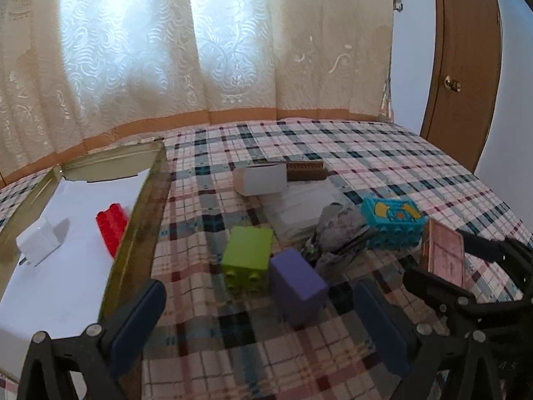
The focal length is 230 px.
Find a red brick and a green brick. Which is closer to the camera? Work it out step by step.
Red brick: pixel (112, 228), depth ≈ 17.7 cm
Green brick: pixel (248, 252), depth ≈ 15.4 cm
Compare the depths: 15.4 < 17.7
Closer: green brick
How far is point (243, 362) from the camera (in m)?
0.122
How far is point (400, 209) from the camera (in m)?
0.192
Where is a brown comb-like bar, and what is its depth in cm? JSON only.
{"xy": [306, 170], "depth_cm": 27.5}
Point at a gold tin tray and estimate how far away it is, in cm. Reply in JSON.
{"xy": [139, 229], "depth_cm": 15.9}
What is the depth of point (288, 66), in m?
0.400
